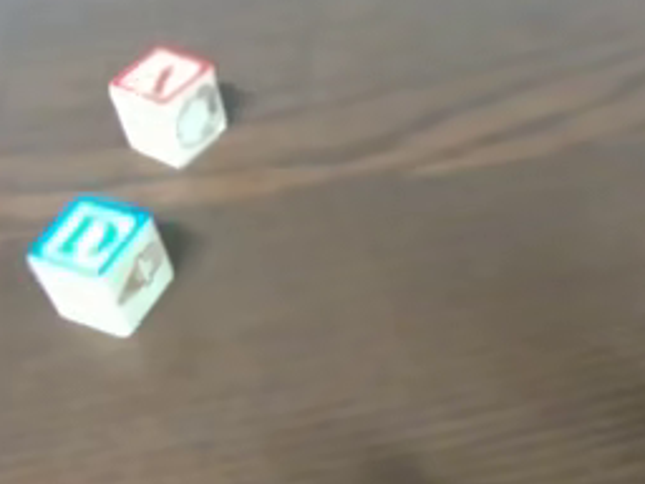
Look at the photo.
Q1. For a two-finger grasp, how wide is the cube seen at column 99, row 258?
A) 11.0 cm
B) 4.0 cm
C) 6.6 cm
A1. B

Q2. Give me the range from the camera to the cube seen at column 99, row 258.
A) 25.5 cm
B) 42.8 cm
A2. A

